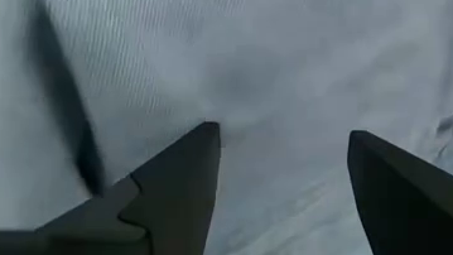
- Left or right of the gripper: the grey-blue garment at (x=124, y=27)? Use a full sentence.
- To grasp the grey-blue garment at (x=124, y=27), the jaws have to slide left.
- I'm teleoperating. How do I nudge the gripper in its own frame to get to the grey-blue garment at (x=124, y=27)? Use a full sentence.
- The gripper should go 1.6 inches left, 1.3 inches up and 0.3 inches forward.
